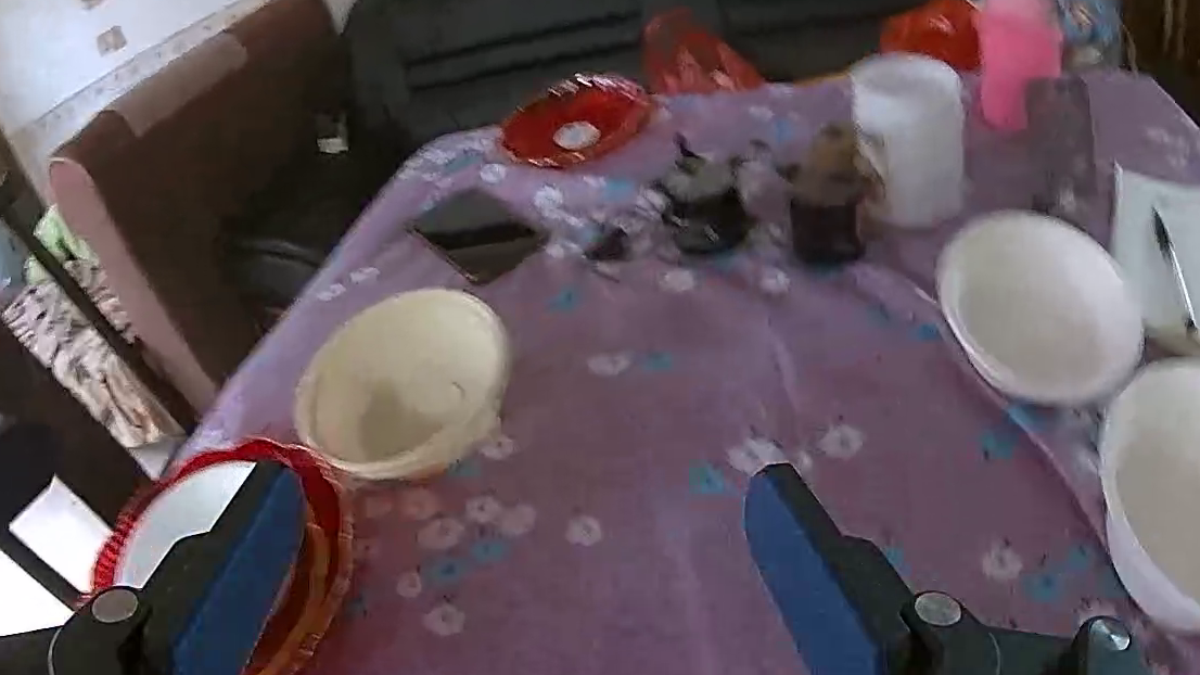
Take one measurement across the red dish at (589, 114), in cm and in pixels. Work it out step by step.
True span ~ 16.2 cm
Edges: (508, 155), (642, 88)
Apparent span = sqrt((642 - 508)**2 + (155 - 88)**2) = 150 px
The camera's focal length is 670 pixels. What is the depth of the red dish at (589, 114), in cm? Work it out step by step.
Depth = focal length * true span / apparent span = 670 * 16.2 / 150 = 72.4 cm
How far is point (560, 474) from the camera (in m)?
0.374
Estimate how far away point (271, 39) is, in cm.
162.1
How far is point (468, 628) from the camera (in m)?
0.310
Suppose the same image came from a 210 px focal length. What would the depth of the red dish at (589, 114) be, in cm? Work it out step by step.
Depth = focal length * true span / apparent span = 210 * 16.2 / 150 = 22.7 cm
